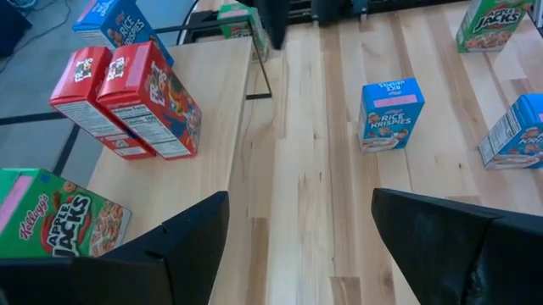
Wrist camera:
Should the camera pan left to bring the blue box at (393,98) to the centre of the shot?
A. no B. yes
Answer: A
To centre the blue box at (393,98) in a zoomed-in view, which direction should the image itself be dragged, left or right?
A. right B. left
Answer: B
